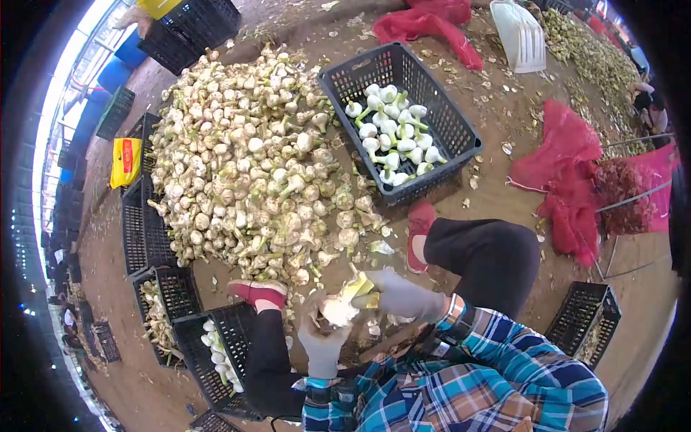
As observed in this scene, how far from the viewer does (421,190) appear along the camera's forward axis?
696mm

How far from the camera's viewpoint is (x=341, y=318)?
31.0cm

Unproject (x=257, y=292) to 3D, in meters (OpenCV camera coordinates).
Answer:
(-0.325, 0.250, 0.703)

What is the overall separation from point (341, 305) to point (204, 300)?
2.866 feet

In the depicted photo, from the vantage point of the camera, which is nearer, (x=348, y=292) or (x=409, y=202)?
(x=348, y=292)

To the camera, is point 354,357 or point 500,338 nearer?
point 500,338

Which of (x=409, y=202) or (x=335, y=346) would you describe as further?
(x=409, y=202)

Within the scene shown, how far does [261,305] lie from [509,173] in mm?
1018

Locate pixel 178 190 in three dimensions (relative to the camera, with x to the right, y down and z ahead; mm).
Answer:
(-663, -123, 663)

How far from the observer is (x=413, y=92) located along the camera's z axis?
0.679 meters

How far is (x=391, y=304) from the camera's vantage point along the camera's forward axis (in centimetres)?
31.4

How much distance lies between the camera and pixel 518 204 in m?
0.661

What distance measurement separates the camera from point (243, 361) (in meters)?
0.593

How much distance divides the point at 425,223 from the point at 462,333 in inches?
15.15

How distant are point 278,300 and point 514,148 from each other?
3.511 feet

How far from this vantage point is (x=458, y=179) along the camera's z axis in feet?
2.277

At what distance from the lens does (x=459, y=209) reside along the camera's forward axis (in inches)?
27.05

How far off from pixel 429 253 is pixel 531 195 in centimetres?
55.8

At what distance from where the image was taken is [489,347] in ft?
0.872

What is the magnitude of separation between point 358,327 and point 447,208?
19.95 inches

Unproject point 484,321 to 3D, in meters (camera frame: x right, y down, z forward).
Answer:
(0.219, 0.162, 0.285)
